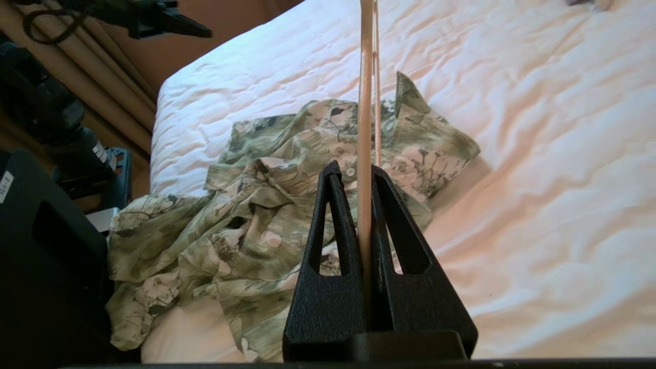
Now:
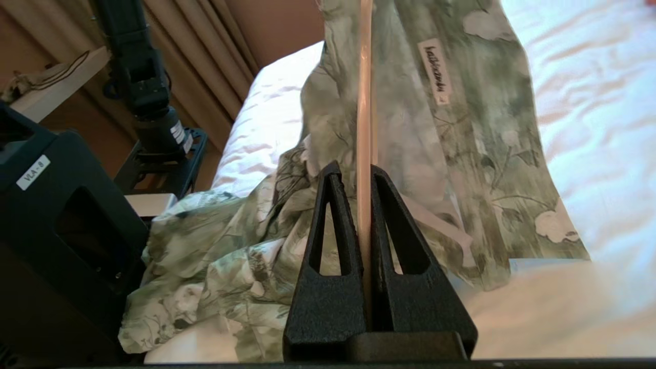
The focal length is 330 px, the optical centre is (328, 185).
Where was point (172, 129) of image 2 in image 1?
[94, 149]
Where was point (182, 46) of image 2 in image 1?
[58, 74]
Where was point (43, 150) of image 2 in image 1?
[4, 167]
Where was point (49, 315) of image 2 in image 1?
[43, 327]
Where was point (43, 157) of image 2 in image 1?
[7, 172]
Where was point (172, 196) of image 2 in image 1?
[115, 209]
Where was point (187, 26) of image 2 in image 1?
[59, 52]
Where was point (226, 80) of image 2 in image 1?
[117, 103]
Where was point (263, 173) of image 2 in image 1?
[204, 168]
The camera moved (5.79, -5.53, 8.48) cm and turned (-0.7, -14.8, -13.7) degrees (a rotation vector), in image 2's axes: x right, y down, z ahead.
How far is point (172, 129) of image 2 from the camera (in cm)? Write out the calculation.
Same point in image 1: (94, 149)
Lens distortion: small
Without the rotation = (94, 149) rotated by (0.7, 14.8, 13.7) degrees = (216, 111)
Shift in x = 216 - 172 = 44 px
Pixels from centre = 216 - 328 = -112 px
Depth = (focal length * move right - pixels from centre * move ahead) / shift = (330 * 5.79 - (-112) * 8.48) / 44 = (1910.7 - (-949.76)) / 44 = 2860.46 / 44 = 65.0 cm
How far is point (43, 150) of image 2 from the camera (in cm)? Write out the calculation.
Same point in image 1: (4, 167)
Lens distortion: small
Without the rotation = (4, 167) rotated by (0.7, 14.8, 13.7) degrees = (150, 113)
Shift in x = 150 - 43 = 107 px
Pixels from centre = 150 - 328 = -178 px
Depth = (focal length * move right - pixels from centre * move ahead) / shift = (330 * 5.79 - (-178) * 8.48) / 107 = (1910.7 - (-1509.44)) / 107 = 3420.14 / 107 = 32.0 cm
